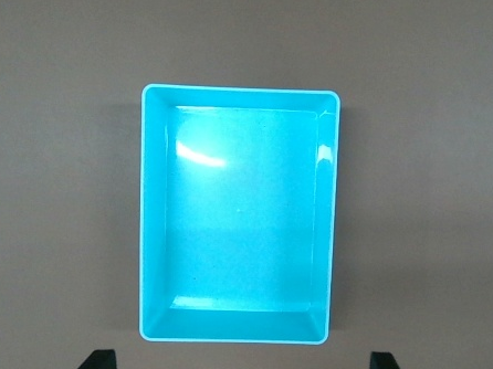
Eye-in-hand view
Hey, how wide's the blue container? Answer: 24.8 centimeters
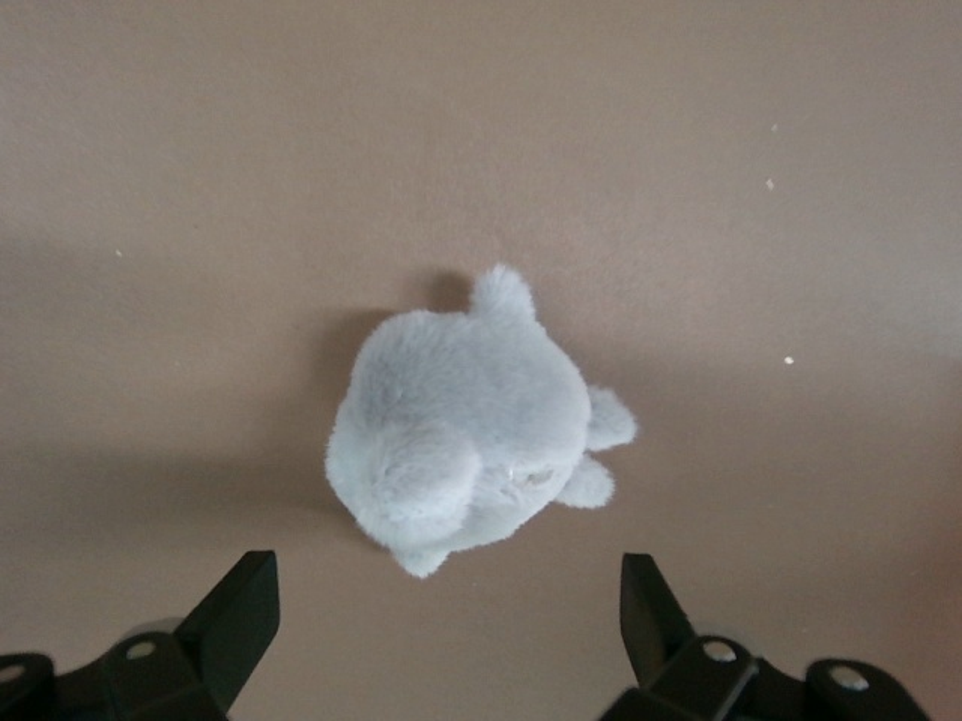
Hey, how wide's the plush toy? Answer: 8.9 centimeters
